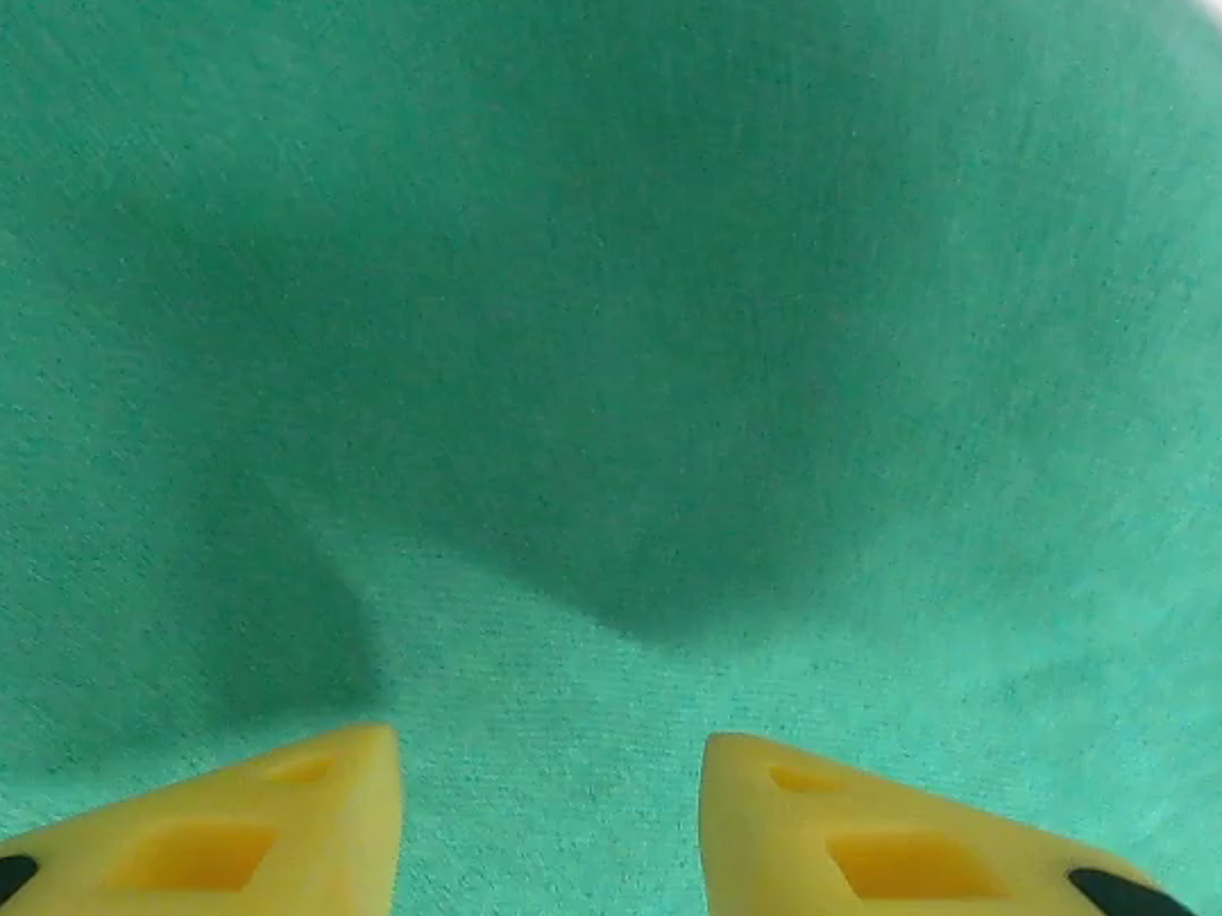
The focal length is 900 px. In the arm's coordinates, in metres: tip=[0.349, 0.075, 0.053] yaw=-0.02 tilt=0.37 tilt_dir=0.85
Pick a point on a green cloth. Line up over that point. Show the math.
Green cloth: at (574, 336)
Going straight down, the gripper lands at: (511, 682)
Offset right in the picture: about 0.007 m
Offset up in the picture: about 0.044 m
Picture right, in the arm's axes = (cos(yaw), sin(yaw)) = (cos(-0.02), sin(-0.02)) = (1.000, -0.020)
Picture up, in the arm's axes = (-sin(yaw), cos(yaw)) = (0.020, 1.000)
Move = offset right * picture right + offset up * picture up = 0.007 * (1.000, -0.020) + 0.044 * (0.020, 1.000) = (0.008, 0.044) m
New position = tip + move = (0.349, 0.075) + (0.008, 0.044) = (0.357, 0.119) m
Distance to move = sqrt(0.008^2 + 0.044^2) = 0.045 m
Lined up to begin with (within 0.02 m)? 0.045 >= 0.02, so no
